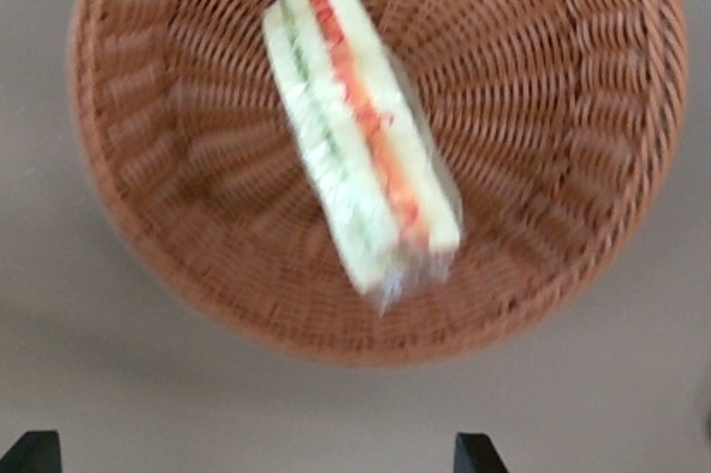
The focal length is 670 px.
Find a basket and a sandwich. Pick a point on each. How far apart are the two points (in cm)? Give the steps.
Basket: pixel (515, 90), depth ~ 35.0 cm
Sandwich: pixel (362, 135), depth ~ 28.6 cm
Difference in the image plane ~ 9.1 cm
Depth difference = 35.0 - 28.6 = 6.4 cm
Total distance = sqrt(difference in the image plane**2 + depth difference**2) = sqrt(9.1**2 + 6.4**2) = 11.1 cm
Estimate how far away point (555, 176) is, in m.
0.365
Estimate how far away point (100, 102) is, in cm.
33.8
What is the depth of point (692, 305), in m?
0.408
